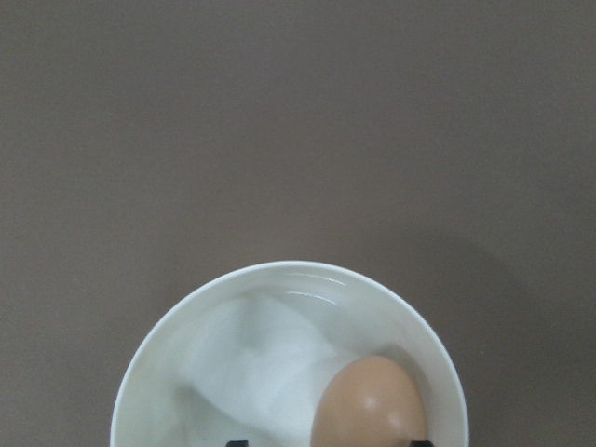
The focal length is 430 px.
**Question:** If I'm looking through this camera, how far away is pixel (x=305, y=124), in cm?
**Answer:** around 19.0 cm

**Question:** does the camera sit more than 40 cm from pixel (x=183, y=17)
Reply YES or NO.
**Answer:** NO

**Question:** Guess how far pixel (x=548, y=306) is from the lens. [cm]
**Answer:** around 19.2 cm

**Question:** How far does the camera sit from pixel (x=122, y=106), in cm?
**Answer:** around 18.8 cm

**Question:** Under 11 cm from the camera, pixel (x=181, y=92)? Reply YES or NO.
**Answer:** NO

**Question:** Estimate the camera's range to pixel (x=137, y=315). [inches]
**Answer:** around 7.3 in

